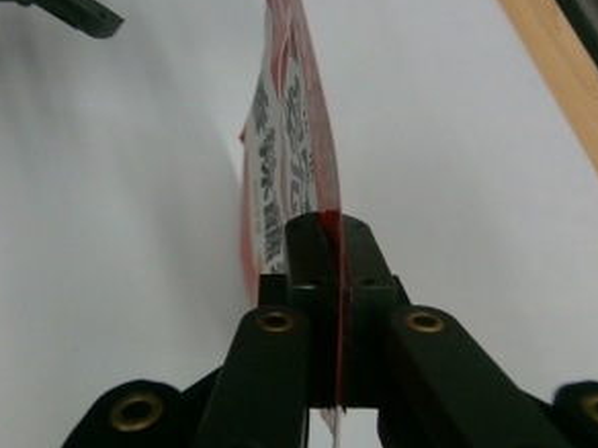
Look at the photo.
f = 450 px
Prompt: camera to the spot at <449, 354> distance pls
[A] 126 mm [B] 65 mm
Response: [B] 65 mm

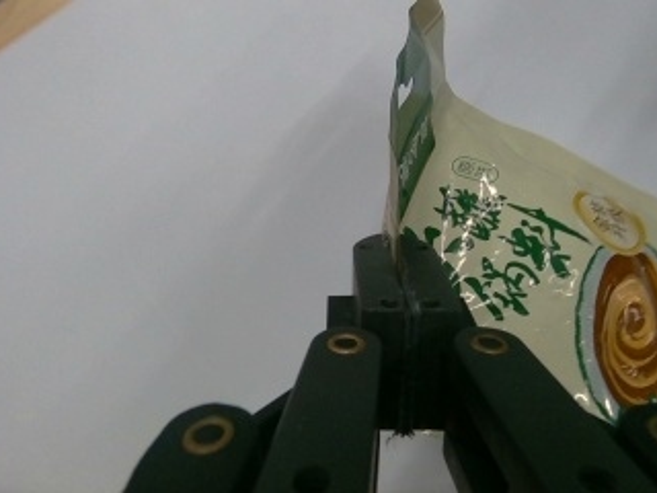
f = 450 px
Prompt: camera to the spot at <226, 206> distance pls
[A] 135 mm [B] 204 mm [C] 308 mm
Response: [B] 204 mm

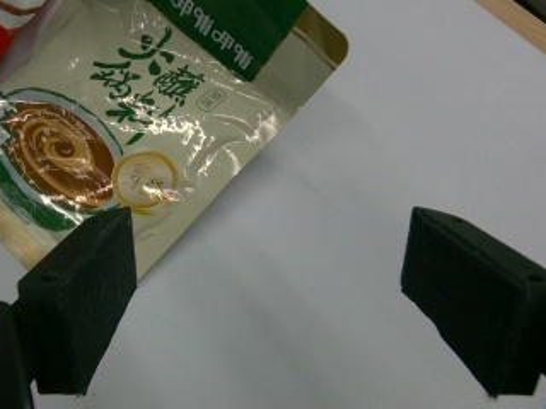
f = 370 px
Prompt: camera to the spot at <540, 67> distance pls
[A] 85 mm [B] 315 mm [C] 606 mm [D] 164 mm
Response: [B] 315 mm

